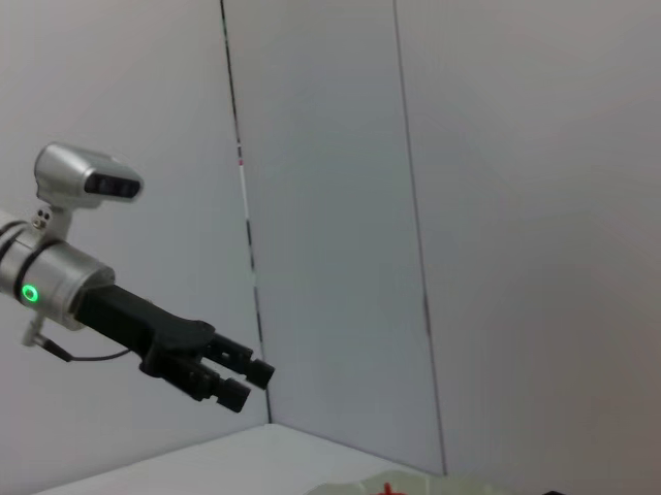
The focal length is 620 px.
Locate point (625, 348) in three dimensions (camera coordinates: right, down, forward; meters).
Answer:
(0.242, 0.083, 0.531)

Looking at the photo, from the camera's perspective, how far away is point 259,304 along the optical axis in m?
1.024

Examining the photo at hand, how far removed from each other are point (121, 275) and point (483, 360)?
0.538 metres

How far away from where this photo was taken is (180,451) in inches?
37.09

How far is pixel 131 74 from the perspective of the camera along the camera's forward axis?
0.928 metres

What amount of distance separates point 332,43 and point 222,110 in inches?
10.96

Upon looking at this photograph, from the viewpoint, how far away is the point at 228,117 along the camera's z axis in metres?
1.011

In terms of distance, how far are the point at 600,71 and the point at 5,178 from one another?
72.9 cm

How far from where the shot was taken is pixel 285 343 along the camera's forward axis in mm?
973

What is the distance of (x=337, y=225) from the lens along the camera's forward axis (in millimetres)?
831

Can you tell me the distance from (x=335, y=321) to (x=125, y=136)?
409mm

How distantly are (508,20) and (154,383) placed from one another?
693 millimetres

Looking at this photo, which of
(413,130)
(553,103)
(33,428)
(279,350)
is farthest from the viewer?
(279,350)

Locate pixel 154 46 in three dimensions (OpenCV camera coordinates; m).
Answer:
(-0.275, -0.305, 0.948)

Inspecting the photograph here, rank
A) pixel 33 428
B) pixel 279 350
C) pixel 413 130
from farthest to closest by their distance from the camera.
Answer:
1. pixel 279 350
2. pixel 33 428
3. pixel 413 130

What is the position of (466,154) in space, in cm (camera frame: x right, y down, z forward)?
(13.2, -9.7, 64.1)

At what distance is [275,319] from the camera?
38.98 inches

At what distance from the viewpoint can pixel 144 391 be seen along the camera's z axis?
0.928m

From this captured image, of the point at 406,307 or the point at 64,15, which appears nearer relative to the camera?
the point at 406,307

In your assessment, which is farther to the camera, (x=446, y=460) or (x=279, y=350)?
(x=279, y=350)

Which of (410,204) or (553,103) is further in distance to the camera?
(410,204)

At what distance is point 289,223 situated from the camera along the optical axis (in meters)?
0.924

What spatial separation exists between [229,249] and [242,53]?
307 millimetres
